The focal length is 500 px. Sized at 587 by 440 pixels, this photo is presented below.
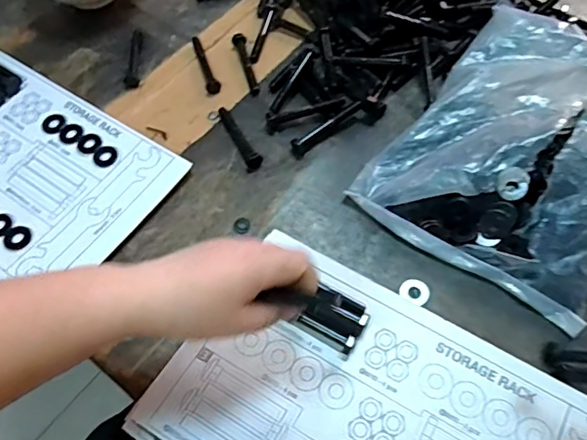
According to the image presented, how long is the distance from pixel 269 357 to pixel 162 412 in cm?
8.8

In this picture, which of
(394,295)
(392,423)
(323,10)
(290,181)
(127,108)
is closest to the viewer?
(392,423)

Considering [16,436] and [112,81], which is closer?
[112,81]

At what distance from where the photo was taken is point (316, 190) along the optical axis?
18.54 inches

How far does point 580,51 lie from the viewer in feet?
1.515

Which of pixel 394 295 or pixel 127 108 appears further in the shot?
pixel 127 108

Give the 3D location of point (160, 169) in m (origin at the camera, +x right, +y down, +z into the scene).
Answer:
(-0.127, -0.048, 0.477)

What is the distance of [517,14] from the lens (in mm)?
496

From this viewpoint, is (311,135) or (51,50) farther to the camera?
(51,50)

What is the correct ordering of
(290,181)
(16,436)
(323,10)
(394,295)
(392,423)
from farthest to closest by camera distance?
(16,436) > (323,10) > (290,181) > (394,295) > (392,423)

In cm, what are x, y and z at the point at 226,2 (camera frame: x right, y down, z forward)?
(-8.1, -26.1, 61.4)

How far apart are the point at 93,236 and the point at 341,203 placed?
8.92 inches

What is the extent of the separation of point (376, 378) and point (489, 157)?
207mm

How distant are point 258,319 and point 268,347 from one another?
0.261 ft

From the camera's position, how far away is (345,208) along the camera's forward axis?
18.17 inches

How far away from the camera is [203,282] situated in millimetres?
288

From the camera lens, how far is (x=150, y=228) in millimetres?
454

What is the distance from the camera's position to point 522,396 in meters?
0.364

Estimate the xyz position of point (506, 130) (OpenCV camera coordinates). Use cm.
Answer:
(18.5, -7.7, 43.8)

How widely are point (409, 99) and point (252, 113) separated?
165 millimetres

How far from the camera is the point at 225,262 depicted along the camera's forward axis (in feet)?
0.966

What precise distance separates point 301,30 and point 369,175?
230mm

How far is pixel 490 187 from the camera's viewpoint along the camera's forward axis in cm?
41.6
